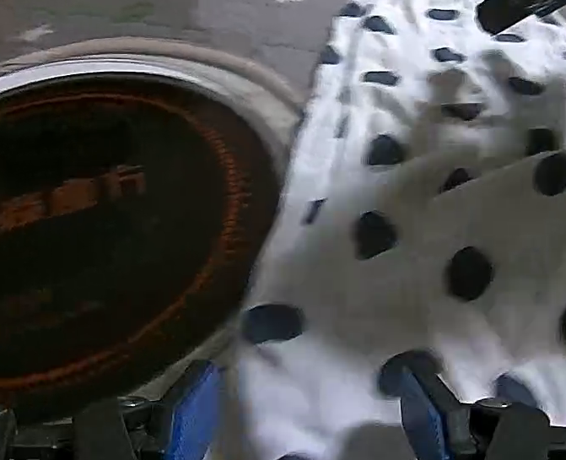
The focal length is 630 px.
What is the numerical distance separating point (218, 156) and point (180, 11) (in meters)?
0.159

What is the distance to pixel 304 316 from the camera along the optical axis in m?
0.190

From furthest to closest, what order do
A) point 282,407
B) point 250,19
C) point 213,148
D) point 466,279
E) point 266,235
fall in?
point 250,19 → point 213,148 → point 266,235 → point 466,279 → point 282,407

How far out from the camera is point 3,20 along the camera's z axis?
1.301 feet

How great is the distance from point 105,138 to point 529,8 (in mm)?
203

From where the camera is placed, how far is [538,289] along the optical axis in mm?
189

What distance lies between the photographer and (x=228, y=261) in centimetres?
22.7

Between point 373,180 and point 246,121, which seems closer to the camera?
point 373,180

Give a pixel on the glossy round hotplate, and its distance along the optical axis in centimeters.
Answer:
(45, 239), 23.9 centimeters

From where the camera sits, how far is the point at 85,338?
20.2cm

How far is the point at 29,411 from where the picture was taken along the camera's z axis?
0.589 ft

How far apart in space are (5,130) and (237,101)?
121 mm

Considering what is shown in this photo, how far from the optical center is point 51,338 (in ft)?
0.661

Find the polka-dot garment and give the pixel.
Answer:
(518, 239)

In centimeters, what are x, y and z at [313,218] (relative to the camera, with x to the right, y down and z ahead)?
(1.1, -0.4, 22.6)

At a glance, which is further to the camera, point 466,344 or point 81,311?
point 81,311

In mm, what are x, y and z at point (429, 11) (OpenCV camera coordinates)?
(91, -136, 367)

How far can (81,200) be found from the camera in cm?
25.5

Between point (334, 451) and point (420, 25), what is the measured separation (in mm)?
271
